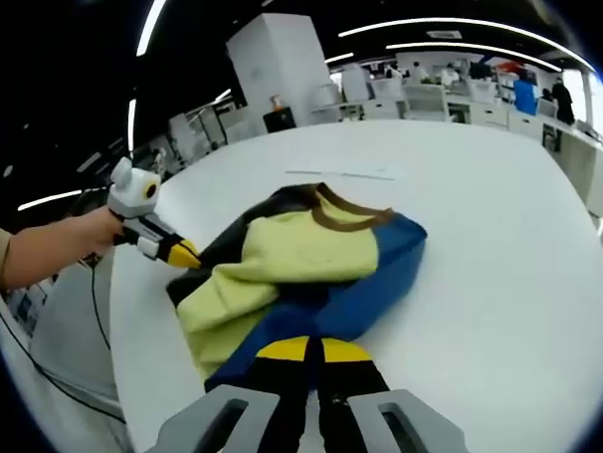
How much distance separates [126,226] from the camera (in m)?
0.227

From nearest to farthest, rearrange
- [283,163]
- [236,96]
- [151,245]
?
1. [151,245]
2. [283,163]
3. [236,96]

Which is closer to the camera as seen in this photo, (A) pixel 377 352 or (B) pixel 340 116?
(A) pixel 377 352

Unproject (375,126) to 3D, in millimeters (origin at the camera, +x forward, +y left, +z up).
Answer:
(716, -282, 389)

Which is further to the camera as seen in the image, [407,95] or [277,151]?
[407,95]

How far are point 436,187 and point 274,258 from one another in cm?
28.3

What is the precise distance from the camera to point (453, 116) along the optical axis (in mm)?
1484

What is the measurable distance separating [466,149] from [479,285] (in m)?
0.417

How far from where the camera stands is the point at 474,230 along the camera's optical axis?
0.645 feet

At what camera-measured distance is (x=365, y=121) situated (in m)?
0.835

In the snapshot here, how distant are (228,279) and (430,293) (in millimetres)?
187

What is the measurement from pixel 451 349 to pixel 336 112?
298.5 cm

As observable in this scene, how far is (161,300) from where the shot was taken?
0.257 meters

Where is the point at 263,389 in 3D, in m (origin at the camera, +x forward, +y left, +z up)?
(0.057, 0.014, -0.057)

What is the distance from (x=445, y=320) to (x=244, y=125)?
2454 mm

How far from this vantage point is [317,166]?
50.3 centimetres

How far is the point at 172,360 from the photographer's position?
6.53 inches

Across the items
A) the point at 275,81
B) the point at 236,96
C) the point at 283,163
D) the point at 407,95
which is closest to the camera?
the point at 283,163

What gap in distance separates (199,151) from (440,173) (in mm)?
5782

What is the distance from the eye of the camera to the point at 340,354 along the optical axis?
0.080 metres

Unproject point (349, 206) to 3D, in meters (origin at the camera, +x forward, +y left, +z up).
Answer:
(0.301, -0.070, 0.029)

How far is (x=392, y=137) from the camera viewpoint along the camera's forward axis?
1.817 ft

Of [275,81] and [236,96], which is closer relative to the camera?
[275,81]
